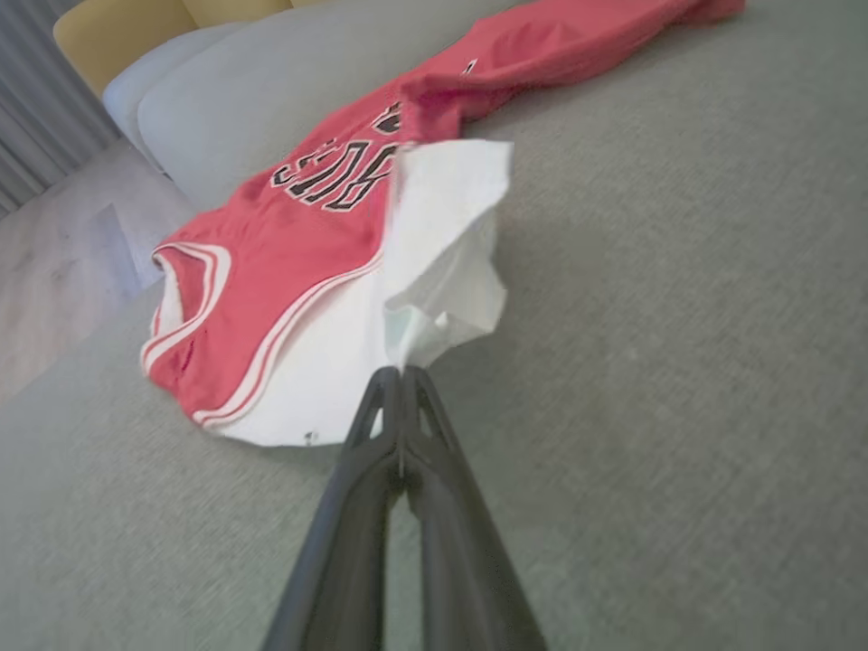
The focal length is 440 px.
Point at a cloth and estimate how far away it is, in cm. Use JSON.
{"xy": [420, 306], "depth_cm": 13.3}
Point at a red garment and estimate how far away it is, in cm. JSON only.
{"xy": [272, 250], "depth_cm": 24.4}
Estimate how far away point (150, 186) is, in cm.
185.1
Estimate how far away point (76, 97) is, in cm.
268.3
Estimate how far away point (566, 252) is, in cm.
16.9
